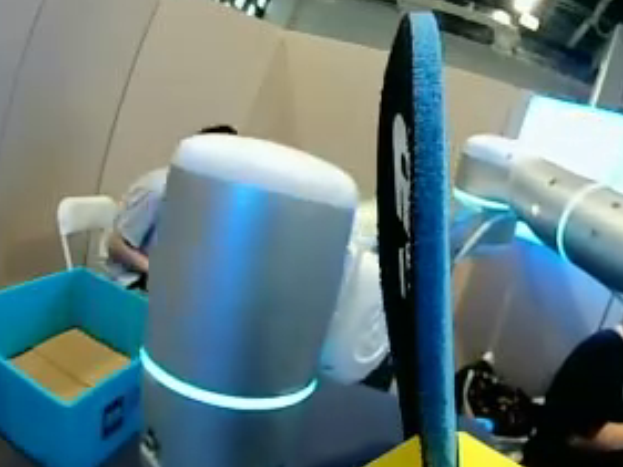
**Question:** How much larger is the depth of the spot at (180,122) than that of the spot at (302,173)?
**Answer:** 2.46 metres

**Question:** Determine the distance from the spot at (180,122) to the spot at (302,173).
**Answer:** 2.66 metres

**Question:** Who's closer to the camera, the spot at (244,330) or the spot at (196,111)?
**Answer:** the spot at (244,330)

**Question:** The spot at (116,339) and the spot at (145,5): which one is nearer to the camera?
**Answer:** the spot at (116,339)

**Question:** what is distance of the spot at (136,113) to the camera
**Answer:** 2.51 metres

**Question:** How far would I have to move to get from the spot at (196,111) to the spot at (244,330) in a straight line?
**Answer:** 2.68 metres

